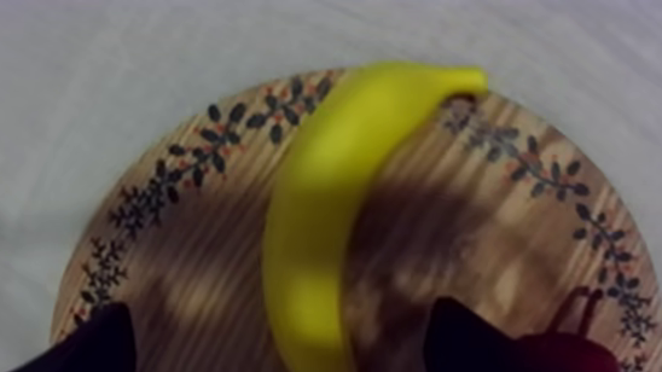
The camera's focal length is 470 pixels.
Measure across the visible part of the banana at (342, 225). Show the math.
Actual span ≈ 13.6 cm
Endpoints: (286, 365), (408, 62)
Span in the image = √((408 − 286)² + (365 − 62)²) = 327 px
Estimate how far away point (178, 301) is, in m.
0.215
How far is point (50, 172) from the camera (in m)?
0.249
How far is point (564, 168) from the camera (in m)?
0.179
